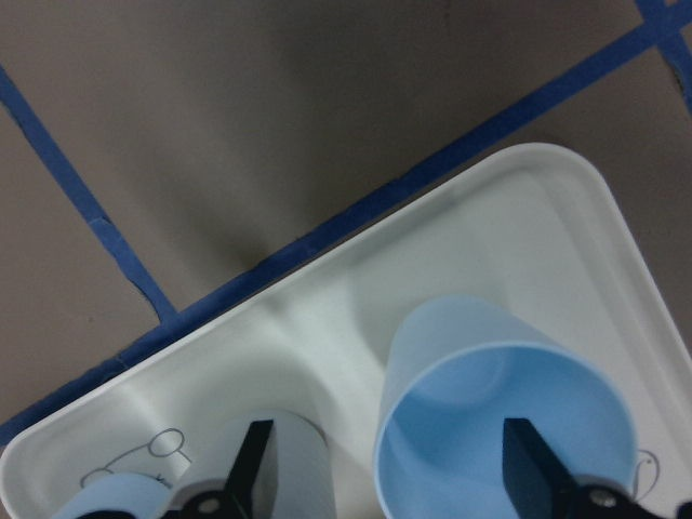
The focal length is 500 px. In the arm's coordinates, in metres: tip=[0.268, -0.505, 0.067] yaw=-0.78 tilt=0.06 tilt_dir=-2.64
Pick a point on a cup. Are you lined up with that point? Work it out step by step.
Cup: pixel (469, 368)
Where the gripper would land: (387, 441)
Error right in the image ≈ 0.040 m
Error up in the image ≈ -0.002 m
Image right, in the arm's axes = (cos(yaw), sin(yaw)) = (cos(-0.78), sin(-0.78)) = (0.711, -0.703)
Image up, in the arm's axes = (-sin(yaw), cos(yaw)) = (0.703, 0.711)
Move = error right × image right + error up × image up = 0.040 × (0.711, -0.703) + (-0.002) × (0.703, 0.711) = (0.027, -0.030) m
New position = tip + move = (0.268, -0.505) + (0.027, -0.030) = (0.295, -0.535) m
Distance to move = √(0.027² + (-0.030)²) = 0.040 m
Lined up (within 0.02 m)? 0.040 ≥ 0.02, so no
